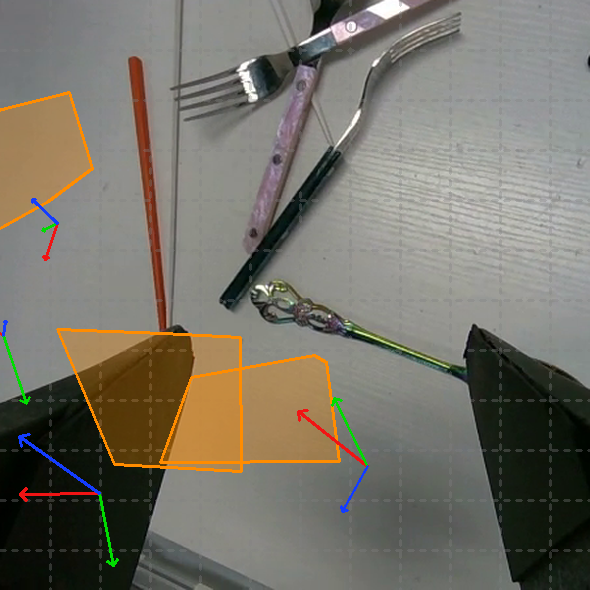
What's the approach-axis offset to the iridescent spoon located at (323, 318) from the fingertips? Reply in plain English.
93mm along the approach axis.
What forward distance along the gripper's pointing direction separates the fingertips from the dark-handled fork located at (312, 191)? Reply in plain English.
148mm or so.
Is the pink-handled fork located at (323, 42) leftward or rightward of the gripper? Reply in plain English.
Left for the pink-handled fork located at (323, 42).
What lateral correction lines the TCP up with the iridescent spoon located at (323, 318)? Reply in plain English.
Around 10mm left.
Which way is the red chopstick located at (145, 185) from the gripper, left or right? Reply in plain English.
Left!
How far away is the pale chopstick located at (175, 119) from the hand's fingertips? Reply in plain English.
Around 248mm, I'd say.
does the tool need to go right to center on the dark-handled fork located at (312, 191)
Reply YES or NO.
NO.
